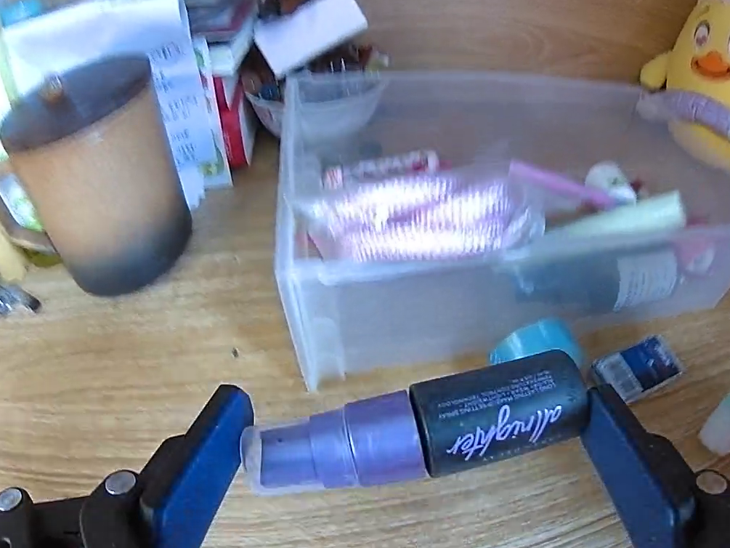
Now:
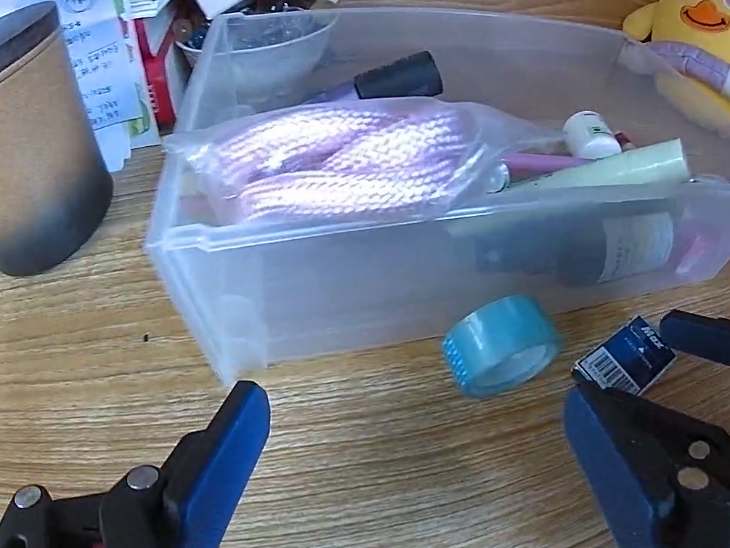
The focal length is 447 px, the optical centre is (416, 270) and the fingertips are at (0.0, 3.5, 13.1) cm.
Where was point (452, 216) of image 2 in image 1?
[504, 259]
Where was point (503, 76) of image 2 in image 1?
[534, 128]
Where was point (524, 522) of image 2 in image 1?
[555, 500]
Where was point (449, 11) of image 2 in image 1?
[488, 75]
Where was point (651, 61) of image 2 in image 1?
[664, 111]
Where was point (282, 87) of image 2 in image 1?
[342, 140]
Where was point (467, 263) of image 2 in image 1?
[509, 293]
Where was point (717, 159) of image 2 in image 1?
[718, 200]
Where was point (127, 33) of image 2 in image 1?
[206, 87]
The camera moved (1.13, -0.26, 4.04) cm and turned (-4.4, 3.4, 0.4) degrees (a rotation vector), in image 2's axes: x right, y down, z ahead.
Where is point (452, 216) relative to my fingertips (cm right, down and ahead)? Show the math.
Same point in image 1: (504, 259)
Lens distortion: small
Corrected for the turn = (504, 259) rotated by (4.4, -3.4, -0.4) degrees = (477, 224)
Parallax in x = 477 - 452 = 25 px
Pixels from centre = 477 - 416 = 61 px
Depth = (focal length * move right - pixels from centre * move ahead) / parallax = (447 * 1.13 - 61 * 4.04) / 25 = (505.11 - 246.44) / 25 = 258.67 / 25 = 10.3 cm
Right of the camera = (x - centre x) * depth / focal length = (452 - 416) * 10.3 / 447 = 0.8 cm
Down from the camera = (y - centre y) * depth / focal length = (216 - 270) * 10.3 / 447 = -1.2 cm
Offset = (right, down, depth) - fingertips = (0.8, -1.2, 10.3) - (0.0, 3.5, 13.1) = (0.8, -4.7, -2.8) cm
Would closing now pinch that exact spot? no
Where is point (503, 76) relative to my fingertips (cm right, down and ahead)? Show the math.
Same point in image 1: (534, 128)
Lens distortion: too large to triangulate
Depth by eye ~ 25.4 cm
Right of the camera ~ 5.3 cm
Down from the camera ~ -11.9 cm
Offset = (right, down, depth) - fingertips = (5.3, -11.9, 25.4) - (0.0, 3.5, 13.1) = (5.3, -15.4, 12.3) cm
Would closing now pinch that exact spot? no
